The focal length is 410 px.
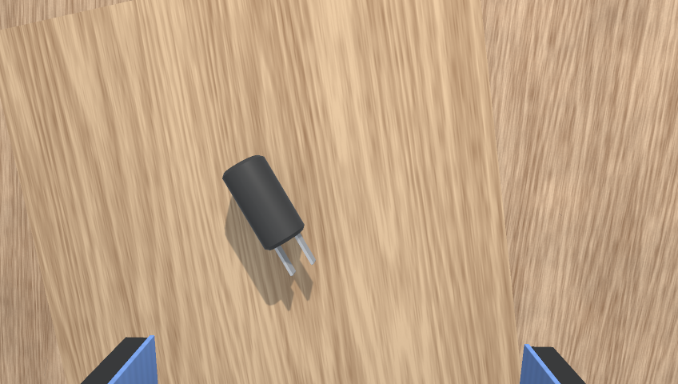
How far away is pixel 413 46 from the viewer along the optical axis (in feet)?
0.676

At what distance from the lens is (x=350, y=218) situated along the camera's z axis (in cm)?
22.2

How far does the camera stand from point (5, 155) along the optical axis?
0.246m

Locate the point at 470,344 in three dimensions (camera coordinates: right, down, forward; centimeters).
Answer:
(7.1, 8.2, 22.1)

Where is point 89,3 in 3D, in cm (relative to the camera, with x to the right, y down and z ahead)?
(-13.9, -10.4, 22.7)

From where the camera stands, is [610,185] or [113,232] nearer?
[610,185]

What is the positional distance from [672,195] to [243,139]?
218 millimetres

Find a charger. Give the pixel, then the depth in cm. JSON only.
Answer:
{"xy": [266, 206], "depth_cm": 20.0}

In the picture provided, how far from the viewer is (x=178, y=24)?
22.1cm

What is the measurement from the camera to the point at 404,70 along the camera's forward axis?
20.8 cm

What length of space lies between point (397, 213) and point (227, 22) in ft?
0.445

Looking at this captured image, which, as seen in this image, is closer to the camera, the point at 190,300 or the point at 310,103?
the point at 310,103

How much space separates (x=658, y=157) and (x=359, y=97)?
148mm

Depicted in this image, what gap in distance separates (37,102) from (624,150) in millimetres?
318

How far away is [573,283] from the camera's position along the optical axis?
21.1cm

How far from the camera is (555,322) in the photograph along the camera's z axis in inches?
8.47

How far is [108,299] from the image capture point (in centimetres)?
24.8

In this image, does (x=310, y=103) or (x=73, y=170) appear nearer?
(x=310, y=103)
